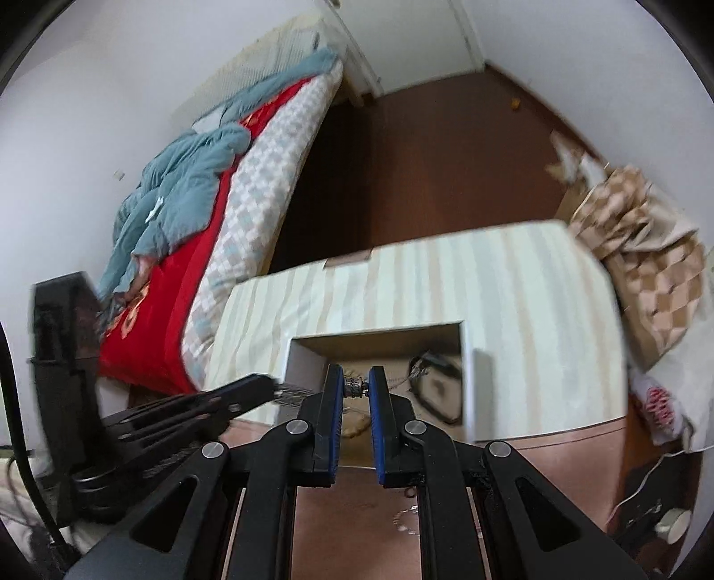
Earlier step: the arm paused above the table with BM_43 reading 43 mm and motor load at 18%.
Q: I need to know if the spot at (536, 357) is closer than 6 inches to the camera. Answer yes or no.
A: no
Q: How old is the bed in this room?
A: I can't tell the bed's age from a photo.
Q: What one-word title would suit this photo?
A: Reaching
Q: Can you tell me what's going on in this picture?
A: Dark gripper jaws reach over an open box on a table with a striped cover, in a room with an unmade bed and a brown floor.
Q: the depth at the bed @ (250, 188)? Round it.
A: Roughly 25 inches from the viewpoint.
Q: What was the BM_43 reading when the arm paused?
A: It was 43 mm.
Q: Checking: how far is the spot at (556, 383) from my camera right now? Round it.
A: 8 inches, roughly.
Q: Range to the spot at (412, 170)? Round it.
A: 43 inches or so.
